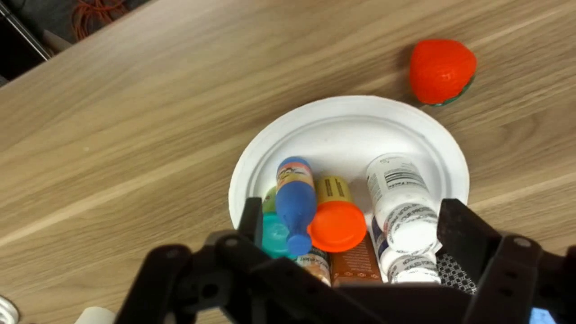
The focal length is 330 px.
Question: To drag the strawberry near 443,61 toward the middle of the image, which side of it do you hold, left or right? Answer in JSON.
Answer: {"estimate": "left"}

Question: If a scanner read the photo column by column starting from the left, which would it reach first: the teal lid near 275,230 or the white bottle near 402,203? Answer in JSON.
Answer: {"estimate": "the teal lid"}

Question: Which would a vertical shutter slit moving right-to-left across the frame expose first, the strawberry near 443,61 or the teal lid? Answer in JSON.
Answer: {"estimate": "the strawberry"}

